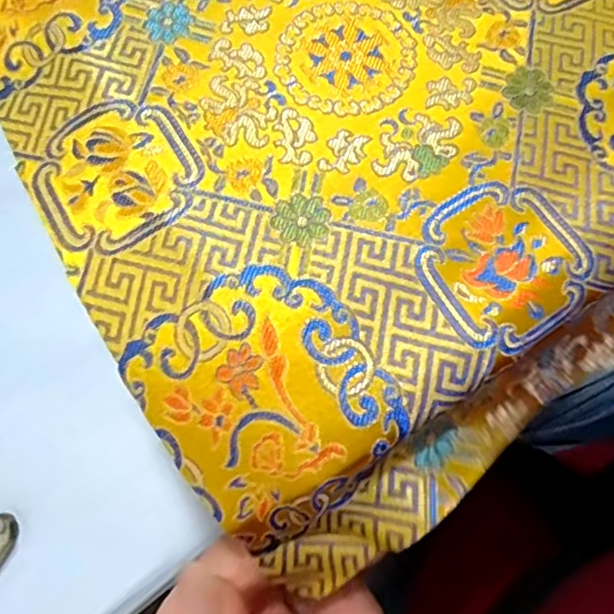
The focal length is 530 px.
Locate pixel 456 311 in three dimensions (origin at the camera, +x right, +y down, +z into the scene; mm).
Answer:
(38, 1, 133)

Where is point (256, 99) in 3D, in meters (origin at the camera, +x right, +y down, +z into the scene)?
(-0.015, -0.061, 0.150)

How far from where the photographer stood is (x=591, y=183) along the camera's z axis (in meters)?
0.135

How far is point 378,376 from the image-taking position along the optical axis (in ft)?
0.431

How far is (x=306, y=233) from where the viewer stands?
0.141 meters

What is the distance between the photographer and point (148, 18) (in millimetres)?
158

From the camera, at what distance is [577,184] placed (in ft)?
0.447

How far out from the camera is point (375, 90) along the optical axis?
0.483 ft

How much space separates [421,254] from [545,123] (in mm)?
55

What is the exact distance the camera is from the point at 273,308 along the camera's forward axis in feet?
0.449

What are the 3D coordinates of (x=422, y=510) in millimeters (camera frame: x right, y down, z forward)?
(30, 50, 142)

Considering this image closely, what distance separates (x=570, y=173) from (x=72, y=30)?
154mm

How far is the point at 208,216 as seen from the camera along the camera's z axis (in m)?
0.143

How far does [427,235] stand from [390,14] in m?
0.074

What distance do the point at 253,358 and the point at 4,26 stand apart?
13.0 cm

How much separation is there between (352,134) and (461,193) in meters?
0.035

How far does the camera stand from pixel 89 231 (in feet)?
0.481

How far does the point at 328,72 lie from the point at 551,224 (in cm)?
7.8
